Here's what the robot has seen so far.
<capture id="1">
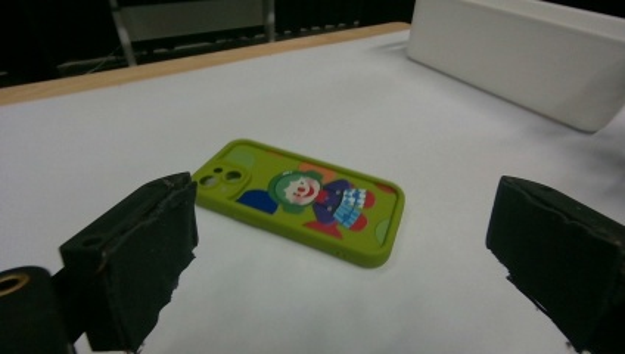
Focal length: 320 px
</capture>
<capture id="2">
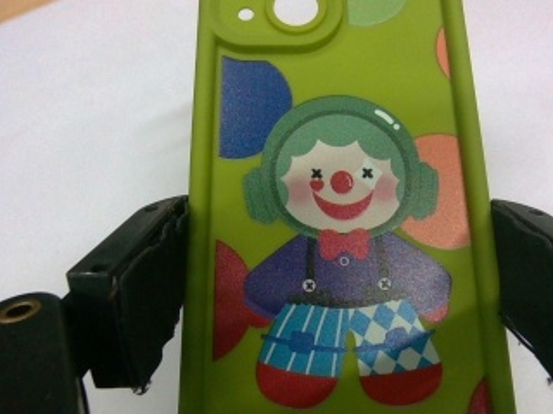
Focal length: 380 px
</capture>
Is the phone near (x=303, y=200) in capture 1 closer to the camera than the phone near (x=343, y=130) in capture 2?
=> no
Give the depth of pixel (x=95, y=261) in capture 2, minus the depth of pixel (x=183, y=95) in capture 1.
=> -288 millimeters
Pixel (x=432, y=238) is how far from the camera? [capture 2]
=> 81 millimeters
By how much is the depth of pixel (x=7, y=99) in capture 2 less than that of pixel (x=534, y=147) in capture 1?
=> 83 millimeters
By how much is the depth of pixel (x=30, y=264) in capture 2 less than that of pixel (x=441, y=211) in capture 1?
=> 55 millimeters
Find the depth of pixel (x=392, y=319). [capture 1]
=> 177 millimeters
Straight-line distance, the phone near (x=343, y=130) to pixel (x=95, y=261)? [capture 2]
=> 58 millimeters
